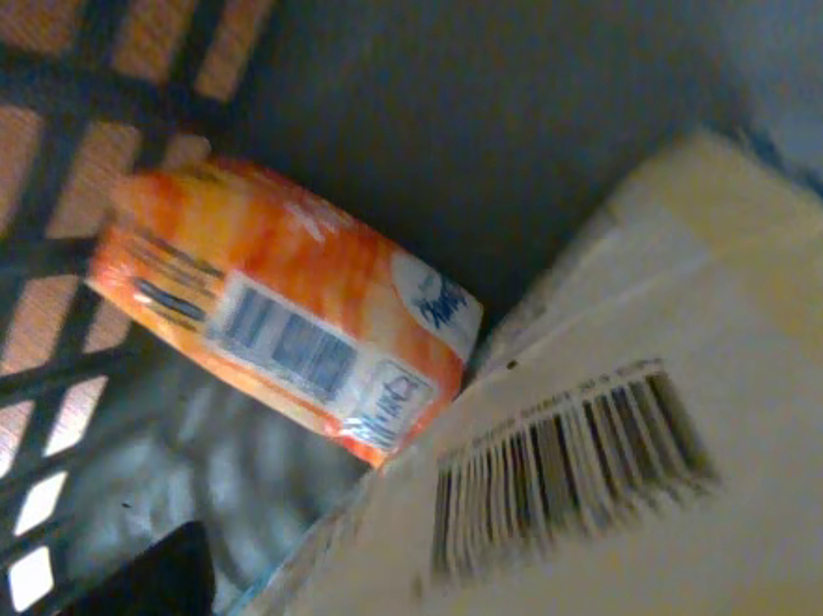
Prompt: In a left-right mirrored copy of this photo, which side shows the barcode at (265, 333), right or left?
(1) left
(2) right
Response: 2

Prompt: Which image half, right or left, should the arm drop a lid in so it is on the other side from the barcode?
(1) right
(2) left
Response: 1

